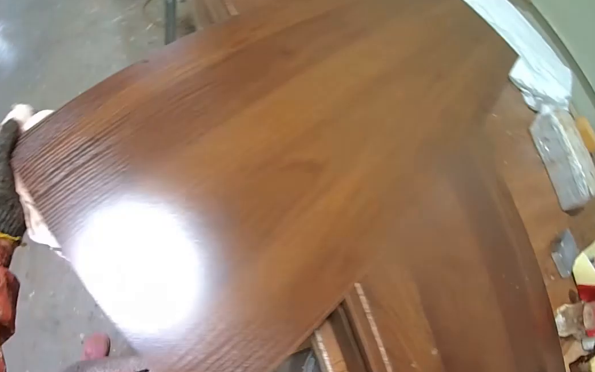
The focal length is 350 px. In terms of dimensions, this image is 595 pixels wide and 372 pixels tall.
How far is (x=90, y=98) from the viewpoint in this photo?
0.339m

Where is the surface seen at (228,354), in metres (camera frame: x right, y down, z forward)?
(-0.058, 0.146, 0.277)

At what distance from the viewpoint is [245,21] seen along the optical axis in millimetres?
466

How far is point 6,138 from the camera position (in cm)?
27.1

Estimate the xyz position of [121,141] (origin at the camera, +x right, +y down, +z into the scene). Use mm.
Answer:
(-180, -48, 327)

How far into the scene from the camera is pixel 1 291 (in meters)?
0.237

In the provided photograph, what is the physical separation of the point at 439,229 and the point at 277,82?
0.268 m

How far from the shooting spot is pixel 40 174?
0.285 metres

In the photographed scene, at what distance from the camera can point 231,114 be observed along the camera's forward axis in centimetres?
38.2

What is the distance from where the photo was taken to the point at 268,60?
0.433 metres

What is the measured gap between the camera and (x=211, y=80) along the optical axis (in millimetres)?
400

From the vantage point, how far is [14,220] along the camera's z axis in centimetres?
27.6

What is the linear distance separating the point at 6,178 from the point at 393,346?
1.471 ft

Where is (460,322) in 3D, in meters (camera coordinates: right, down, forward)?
(0.208, 0.164, 0.381)
